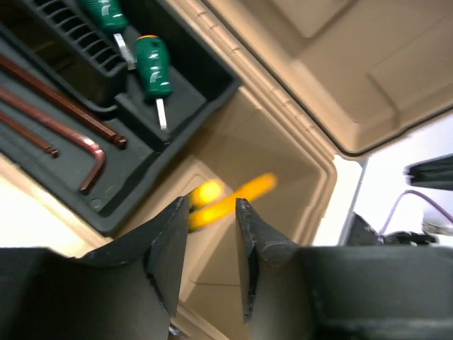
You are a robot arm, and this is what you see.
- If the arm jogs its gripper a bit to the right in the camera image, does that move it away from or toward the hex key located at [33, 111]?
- away from
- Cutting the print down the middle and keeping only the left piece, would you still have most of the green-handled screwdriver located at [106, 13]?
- yes
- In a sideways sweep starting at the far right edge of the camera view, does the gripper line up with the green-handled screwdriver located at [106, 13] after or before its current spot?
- after
